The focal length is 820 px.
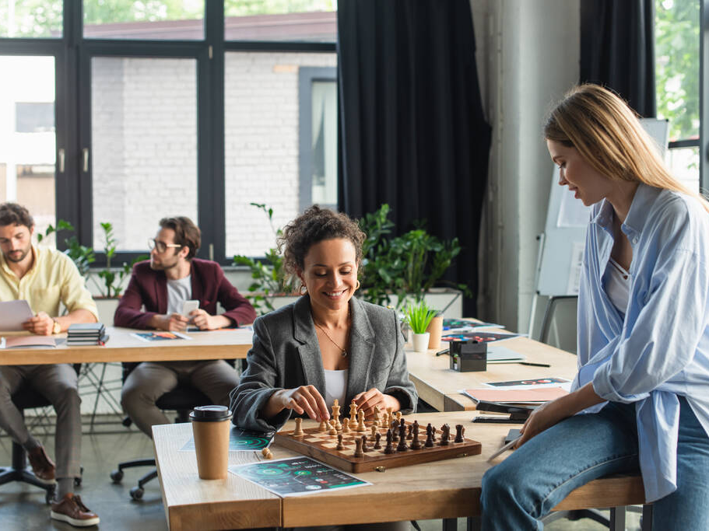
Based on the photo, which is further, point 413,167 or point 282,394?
point 413,167

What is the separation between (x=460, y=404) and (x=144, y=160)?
4020 millimetres

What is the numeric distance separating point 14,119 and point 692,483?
5.08 meters

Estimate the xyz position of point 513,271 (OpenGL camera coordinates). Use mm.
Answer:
(1045, -41, -5408)

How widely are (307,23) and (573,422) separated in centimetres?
466

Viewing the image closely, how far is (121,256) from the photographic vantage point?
18.2 ft

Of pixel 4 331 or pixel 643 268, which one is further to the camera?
pixel 4 331

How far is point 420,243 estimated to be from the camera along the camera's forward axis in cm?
524

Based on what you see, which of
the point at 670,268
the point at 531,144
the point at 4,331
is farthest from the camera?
the point at 531,144

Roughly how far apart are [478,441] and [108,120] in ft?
14.7

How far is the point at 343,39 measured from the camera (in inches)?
217

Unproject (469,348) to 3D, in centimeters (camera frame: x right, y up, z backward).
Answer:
(37, -26, -261)

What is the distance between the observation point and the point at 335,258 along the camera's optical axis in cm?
207

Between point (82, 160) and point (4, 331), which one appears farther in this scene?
point (82, 160)

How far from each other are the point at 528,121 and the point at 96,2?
2.99 m

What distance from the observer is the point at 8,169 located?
17.9 feet

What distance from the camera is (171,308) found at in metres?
4.14

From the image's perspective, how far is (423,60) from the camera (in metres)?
5.67

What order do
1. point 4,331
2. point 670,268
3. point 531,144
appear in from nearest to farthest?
1. point 670,268
2. point 4,331
3. point 531,144

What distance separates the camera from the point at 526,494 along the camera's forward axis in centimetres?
143

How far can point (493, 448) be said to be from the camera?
1.69 metres

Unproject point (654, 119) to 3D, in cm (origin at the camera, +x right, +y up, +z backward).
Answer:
(158, 77, -434)

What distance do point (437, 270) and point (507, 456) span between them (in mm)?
3902
